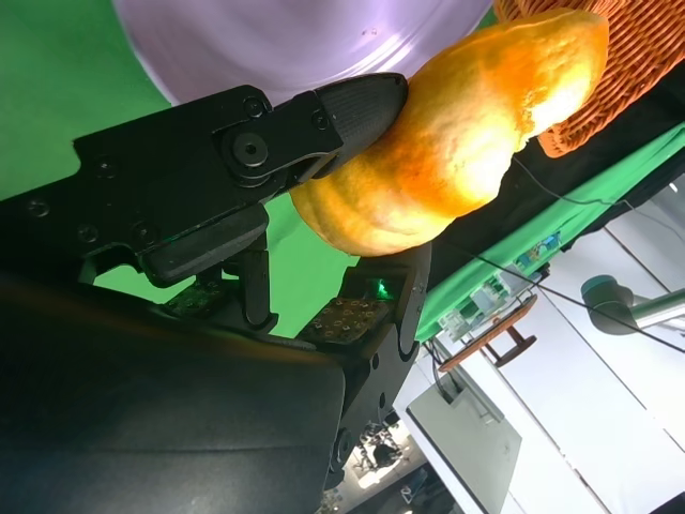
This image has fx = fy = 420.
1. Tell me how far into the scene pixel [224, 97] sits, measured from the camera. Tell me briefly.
Looks like 80 millimetres.
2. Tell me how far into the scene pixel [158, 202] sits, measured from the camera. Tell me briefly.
Looks like 71 millimetres.
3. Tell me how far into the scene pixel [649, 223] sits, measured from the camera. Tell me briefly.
Looks like 1663 millimetres.
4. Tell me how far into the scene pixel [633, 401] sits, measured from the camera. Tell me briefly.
Looks like 1780 millimetres.
